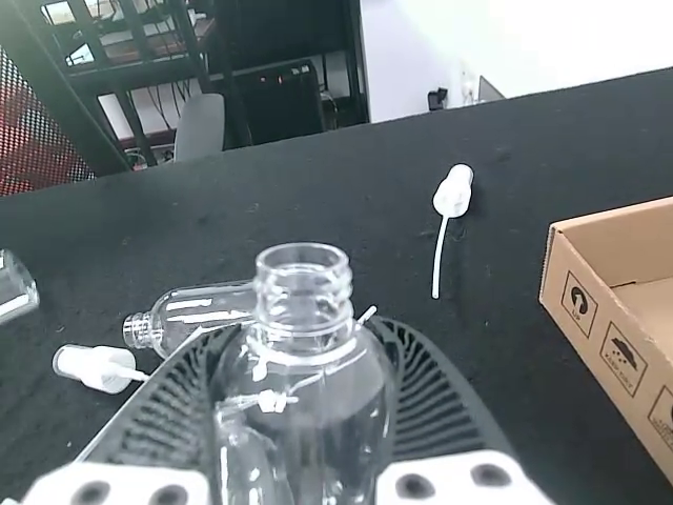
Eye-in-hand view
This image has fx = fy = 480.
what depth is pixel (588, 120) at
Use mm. 329 mm
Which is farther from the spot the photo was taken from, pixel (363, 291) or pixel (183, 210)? pixel (183, 210)
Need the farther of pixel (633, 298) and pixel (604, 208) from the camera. pixel (604, 208)
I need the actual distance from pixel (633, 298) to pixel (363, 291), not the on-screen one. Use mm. 129 mm
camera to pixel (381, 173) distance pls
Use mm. 334 mm
